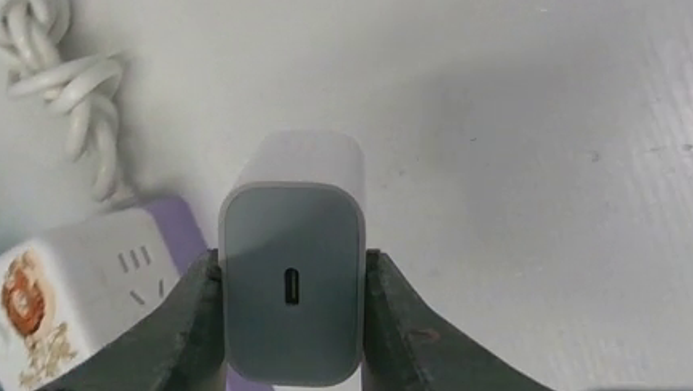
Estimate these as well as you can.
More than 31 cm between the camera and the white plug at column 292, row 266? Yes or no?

no

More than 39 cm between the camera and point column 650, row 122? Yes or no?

no

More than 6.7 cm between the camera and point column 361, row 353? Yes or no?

yes

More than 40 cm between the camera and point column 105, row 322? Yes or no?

no

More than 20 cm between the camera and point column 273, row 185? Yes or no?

no

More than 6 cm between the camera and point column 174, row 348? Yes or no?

yes

